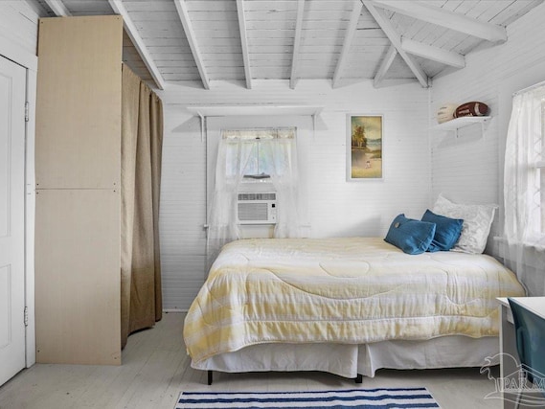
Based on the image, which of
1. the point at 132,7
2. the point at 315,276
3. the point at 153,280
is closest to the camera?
the point at 315,276

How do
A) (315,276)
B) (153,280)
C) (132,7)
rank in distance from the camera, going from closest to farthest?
1. (315,276)
2. (132,7)
3. (153,280)

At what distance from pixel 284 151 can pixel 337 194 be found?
29.5 inches

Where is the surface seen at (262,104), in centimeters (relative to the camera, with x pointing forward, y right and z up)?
(373, -11, 109)

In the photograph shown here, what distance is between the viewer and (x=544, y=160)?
224cm

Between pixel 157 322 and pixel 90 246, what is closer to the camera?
pixel 90 246

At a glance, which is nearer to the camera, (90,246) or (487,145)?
(90,246)

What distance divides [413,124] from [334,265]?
7.39 ft

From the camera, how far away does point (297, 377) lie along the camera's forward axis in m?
2.33

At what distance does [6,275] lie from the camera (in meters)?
2.24

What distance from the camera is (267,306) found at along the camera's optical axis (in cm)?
216

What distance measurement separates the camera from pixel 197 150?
3.73 metres

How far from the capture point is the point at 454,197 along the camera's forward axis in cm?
337

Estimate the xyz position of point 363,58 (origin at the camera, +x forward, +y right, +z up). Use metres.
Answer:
(3.42, 0.90, 1.44)

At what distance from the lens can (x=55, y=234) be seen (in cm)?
248

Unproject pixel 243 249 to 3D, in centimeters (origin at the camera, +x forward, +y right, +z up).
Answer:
(286, -24, -38)

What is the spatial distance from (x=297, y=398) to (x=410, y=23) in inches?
118

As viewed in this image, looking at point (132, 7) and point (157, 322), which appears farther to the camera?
point (157, 322)

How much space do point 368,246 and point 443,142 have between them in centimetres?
147

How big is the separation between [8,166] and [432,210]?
11.6ft

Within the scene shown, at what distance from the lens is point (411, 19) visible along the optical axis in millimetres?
2857

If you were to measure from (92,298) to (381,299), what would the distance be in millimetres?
2032

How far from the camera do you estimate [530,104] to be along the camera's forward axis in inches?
93.3
